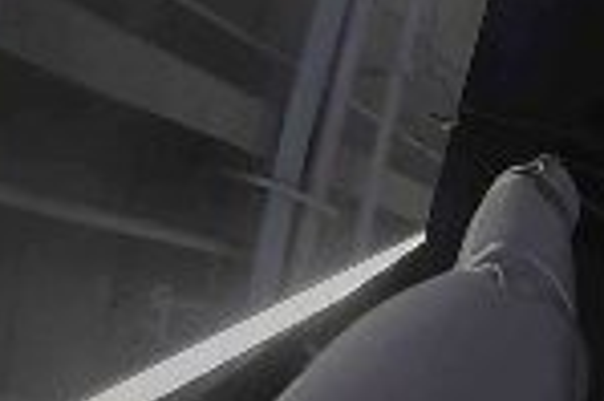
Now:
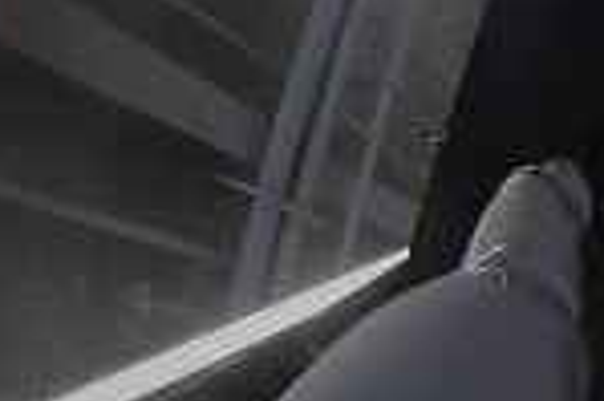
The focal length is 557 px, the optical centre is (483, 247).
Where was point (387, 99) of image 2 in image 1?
[397, 84]
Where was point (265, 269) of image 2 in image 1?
[282, 261]
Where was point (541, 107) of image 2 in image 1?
[552, 82]
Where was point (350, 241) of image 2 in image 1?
[366, 227]
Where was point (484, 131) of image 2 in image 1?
[497, 111]
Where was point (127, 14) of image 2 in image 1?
[134, 17]
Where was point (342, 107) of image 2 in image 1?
[353, 95]
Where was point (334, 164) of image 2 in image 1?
[347, 152]
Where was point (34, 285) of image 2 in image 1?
[53, 292]
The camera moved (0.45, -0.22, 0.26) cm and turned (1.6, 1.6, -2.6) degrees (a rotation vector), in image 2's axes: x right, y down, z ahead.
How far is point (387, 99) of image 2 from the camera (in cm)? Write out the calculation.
Same point in image 1: (397, 84)
Lens distortion: too large to triangulate
Depth by eye ~ 253.9 cm
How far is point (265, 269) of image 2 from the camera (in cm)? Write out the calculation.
Same point in image 1: (282, 261)
Lens distortion: too large to triangulate
Depth by eye ~ 232.9 cm
